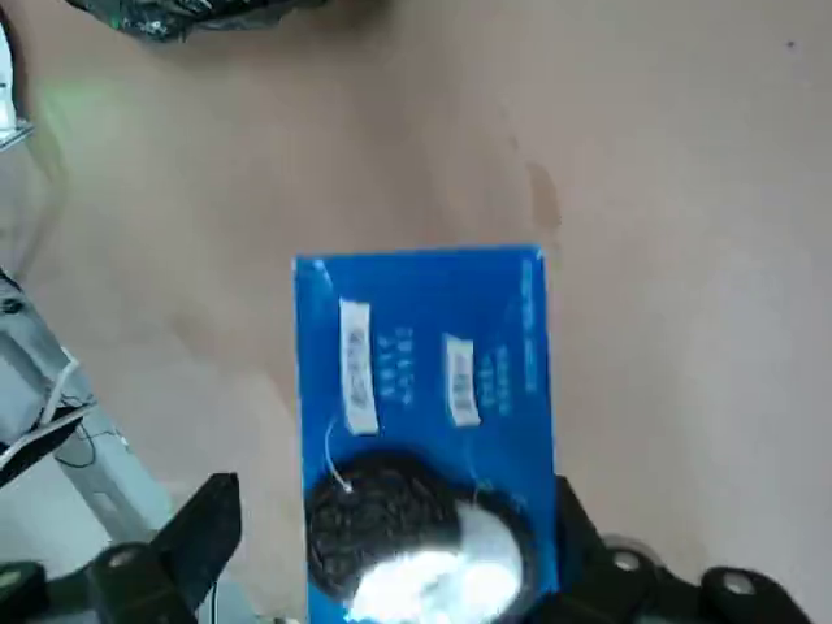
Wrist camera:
direction to move the blue packet @ (429, 449) to reach the black bag @ (154, 20), left or right: left
toward the black bag @ (154, 20), the camera-relative depth direction for the blue packet @ (429, 449): farther
Toward the blue packet @ (429, 449), the black bag @ (154, 20) must move in the image in this vertical direction: down.
